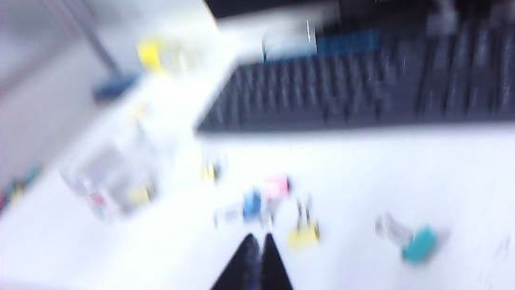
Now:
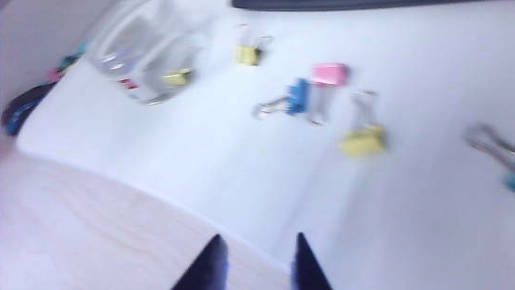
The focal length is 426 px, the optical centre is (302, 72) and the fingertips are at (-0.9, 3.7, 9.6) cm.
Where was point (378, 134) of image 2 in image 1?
[313, 230]
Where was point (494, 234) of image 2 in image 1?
out of view
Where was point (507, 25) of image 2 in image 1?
[399, 148]
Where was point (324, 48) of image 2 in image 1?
[272, 166]
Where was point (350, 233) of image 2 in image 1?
out of view
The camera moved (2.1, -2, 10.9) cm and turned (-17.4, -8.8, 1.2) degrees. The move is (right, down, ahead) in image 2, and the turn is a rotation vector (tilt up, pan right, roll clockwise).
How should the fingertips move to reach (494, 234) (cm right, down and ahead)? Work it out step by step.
Match in image 1: out of view, so can't triangulate
Estimated depth ≈ 19.7 cm
Right of the camera = (x − centre x) × depth / focal length = (494 − 302) × 19.7 / 426 = 8.9 cm
Down from the camera = (y − centre y) × depth / focal length = (234 − 72) × 19.7 / 426 = 7.5 cm
Offset = (right, down, depth) − fingertips = (8.9, 7.5, 19.7) − (-0.9, 3.7, 9.6) = (9.8, 3.8, 10.1) cm
Between the fingers? no
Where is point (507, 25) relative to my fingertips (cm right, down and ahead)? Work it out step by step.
Match in image 1: (399, 148)
Lens distortion: small
Corrected for the turn = (399, 148) rotated by (17.4, 8.8, -1.2) degrees = (471, 15)
Parallax in x = 471 − 507 = -36 px
Pixels from centre = 471 − 302 = 169 px
Depth = (focal length × move right − pixels from centre × move ahead) / parallax = (426 × 2.1 − 169 × 10.9) / (-36) = (894.6 − 1842.1) / (-36) = -947.5 / (-36) = 26.3 cm
Right of the camera = (x − centre x) × depth / focal length = (507 − 302) × 26.3 / 426 = 12.7 cm
Down from the camera = (y − centre y) × depth / focal length = (25 − 72) × 26.3 / 426 = -2.9 cm
Offset = (right, down, depth) − fingertips = (12.7, -2.9, 26.3) − (-0.9, 3.7, 9.6) = (13.6, -6.6, 16.7) cm
Between the fingers? no
